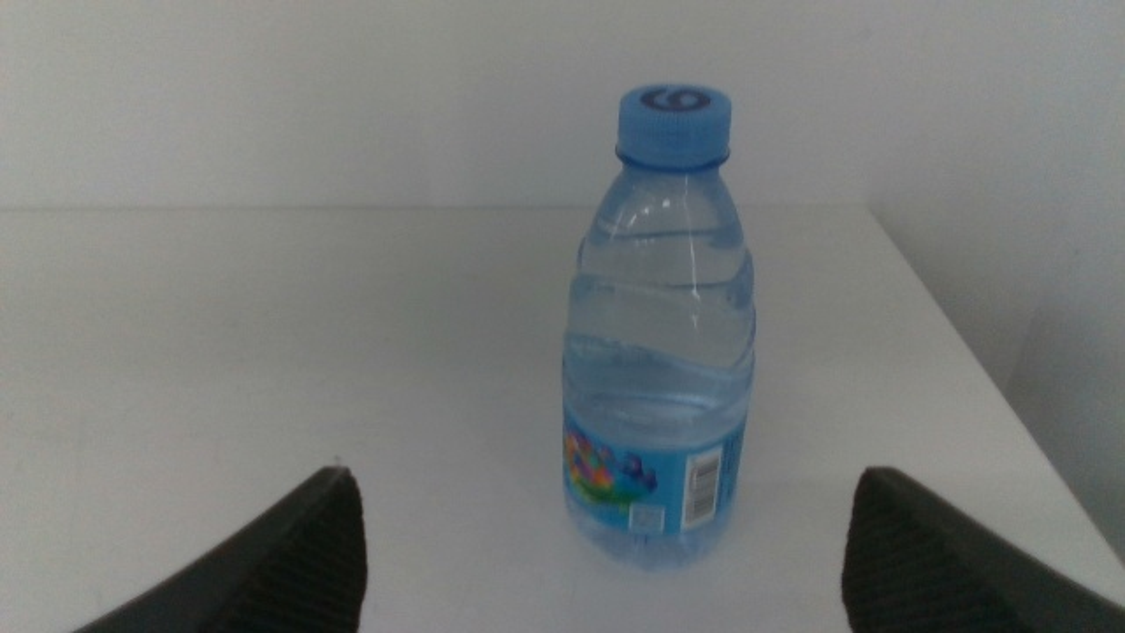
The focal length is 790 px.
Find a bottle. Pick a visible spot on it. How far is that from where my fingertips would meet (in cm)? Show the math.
Where the fingertips would meet: pixel (606, 529), depth ≈ 11.9 cm
Bottle: pixel (660, 334), depth ≈ 24.9 cm
Forward = object depth - fingertip depth = 24.9 - 11.9 = 13.0 cm
Right of the fingertips ≈ 2.4 cm
Down from the fingertips ≈ -2.6 cm
Total distance = √(forward² + right² + down²) = √(13.0² + 2.4² + (-2.6)²) = 13.5 cm
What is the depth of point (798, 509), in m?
0.327
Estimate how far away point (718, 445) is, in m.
0.267
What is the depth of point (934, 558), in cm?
9.3
